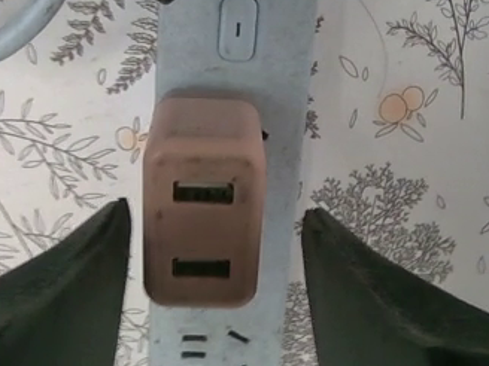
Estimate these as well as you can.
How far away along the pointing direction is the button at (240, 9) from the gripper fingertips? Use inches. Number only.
1.9
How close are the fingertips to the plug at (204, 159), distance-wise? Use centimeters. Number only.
2.8
